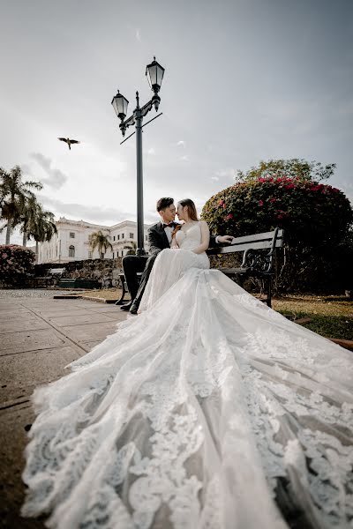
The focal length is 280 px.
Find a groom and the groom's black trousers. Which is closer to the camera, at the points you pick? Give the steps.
Groom: at (154, 249), depth ≈ 316.6 cm
Groom's black trousers: at (134, 270), depth ≈ 349.0 cm
Compare the depths: 316.6 < 349.0
Answer: groom
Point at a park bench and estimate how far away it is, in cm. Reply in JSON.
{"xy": [250, 261], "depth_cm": 302.4}
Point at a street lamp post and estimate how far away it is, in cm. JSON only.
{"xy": [138, 122], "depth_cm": 393.5}
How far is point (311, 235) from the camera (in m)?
4.727
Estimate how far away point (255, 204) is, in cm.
468.9
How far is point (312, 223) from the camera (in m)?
4.613
